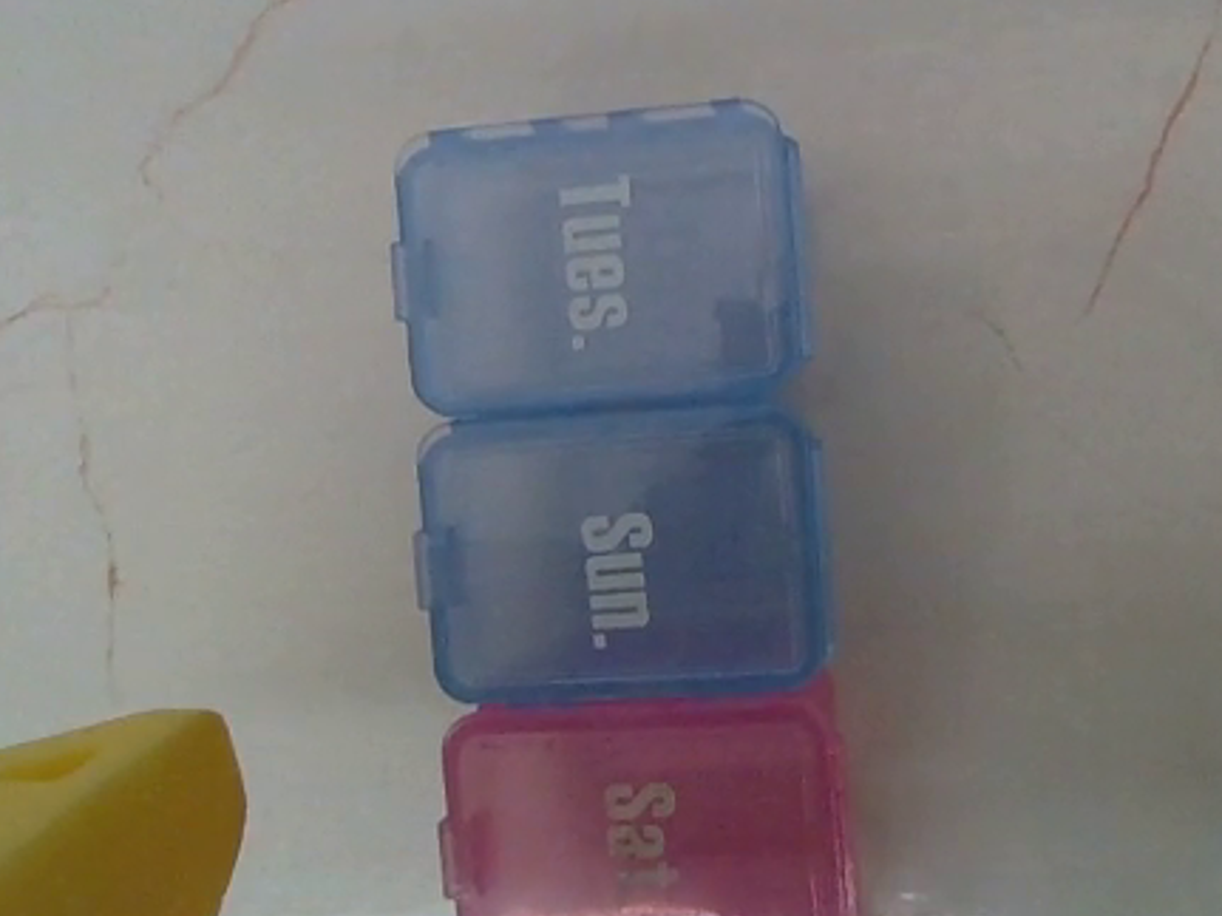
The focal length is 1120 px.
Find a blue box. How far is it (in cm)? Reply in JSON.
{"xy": [605, 259], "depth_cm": 10.5}
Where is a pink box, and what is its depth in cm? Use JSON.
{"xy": [636, 843], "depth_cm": 10.6}
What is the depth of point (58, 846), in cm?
7.2
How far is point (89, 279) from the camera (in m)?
0.14
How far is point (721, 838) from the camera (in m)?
0.10
